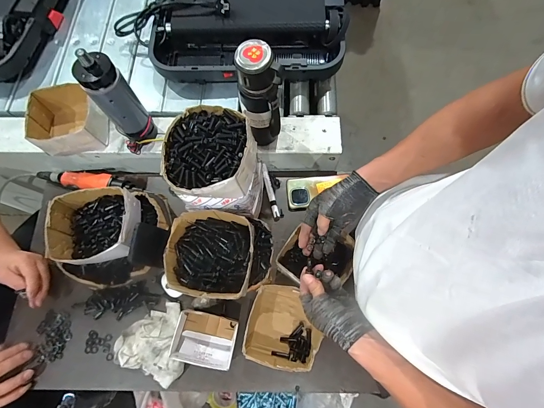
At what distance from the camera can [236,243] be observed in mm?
553

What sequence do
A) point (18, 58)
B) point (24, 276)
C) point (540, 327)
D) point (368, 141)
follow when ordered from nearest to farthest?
point (540, 327) → point (24, 276) → point (18, 58) → point (368, 141)

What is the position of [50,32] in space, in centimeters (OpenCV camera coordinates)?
(-59.7, -46.3, 78.6)

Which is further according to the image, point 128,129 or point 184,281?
point 128,129

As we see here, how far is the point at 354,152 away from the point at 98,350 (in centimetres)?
127.8

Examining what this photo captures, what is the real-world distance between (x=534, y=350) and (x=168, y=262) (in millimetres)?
505

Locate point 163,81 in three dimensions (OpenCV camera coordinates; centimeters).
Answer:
(-28.0, -31.6, 75.0)

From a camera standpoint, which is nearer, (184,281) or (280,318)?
(184,281)

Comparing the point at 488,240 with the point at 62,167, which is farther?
the point at 62,167

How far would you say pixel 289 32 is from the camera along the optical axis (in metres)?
0.731

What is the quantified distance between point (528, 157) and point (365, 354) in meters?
0.323

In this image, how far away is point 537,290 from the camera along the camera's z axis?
220mm

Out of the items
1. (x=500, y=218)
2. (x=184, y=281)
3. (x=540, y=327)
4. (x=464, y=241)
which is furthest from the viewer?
(x=184, y=281)

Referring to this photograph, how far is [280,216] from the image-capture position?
69.3 centimetres

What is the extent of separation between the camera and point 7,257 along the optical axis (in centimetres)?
61.6

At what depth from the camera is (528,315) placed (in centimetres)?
22.5

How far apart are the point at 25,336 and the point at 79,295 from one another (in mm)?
132

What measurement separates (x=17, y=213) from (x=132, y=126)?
1.162m

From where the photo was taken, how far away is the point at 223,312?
2.076 feet

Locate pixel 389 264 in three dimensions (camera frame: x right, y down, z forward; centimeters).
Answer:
(15.9, 8.2, 39.5)

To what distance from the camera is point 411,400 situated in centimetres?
37.5

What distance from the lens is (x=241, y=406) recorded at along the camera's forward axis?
32.64 inches

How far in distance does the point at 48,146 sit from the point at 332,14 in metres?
0.728
